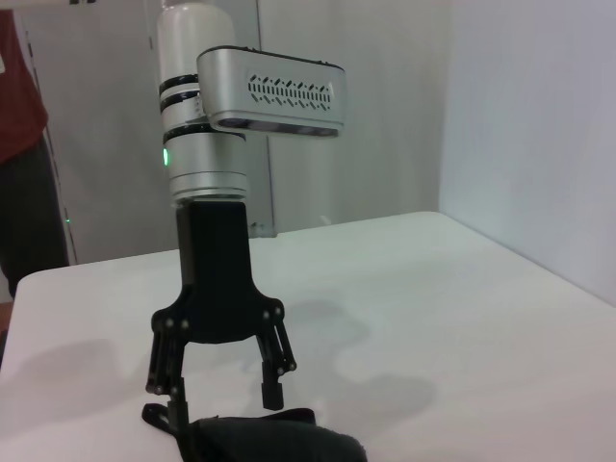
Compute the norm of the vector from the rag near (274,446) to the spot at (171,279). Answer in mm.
344 millimetres.
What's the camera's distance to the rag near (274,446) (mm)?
388 millimetres.
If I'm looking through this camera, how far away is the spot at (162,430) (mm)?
447 millimetres.
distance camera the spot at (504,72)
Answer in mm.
707 millimetres.
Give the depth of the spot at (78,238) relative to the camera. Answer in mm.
1987 millimetres.
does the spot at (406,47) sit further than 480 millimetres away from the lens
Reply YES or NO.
YES.
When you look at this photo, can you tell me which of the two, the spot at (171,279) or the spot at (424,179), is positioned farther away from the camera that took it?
The spot at (424,179).
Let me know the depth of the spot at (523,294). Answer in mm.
643 millimetres.
